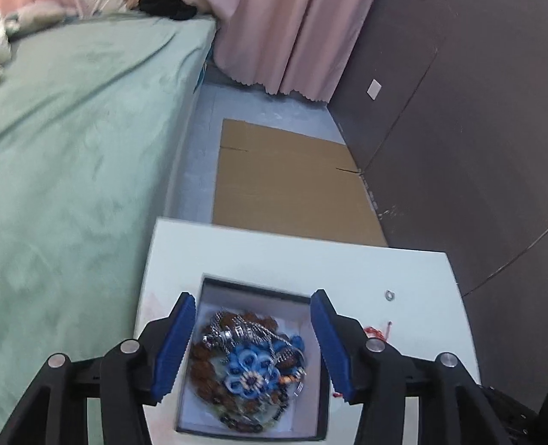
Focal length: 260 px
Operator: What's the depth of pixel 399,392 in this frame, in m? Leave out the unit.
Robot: 0.054
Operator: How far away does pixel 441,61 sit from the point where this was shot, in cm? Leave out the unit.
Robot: 70.2
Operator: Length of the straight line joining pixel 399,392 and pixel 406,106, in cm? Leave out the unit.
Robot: 114.6
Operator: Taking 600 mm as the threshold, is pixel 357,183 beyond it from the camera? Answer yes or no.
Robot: Yes
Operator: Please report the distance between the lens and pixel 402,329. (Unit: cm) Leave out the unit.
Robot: 27.4
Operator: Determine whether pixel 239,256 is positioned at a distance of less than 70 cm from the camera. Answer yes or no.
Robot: Yes
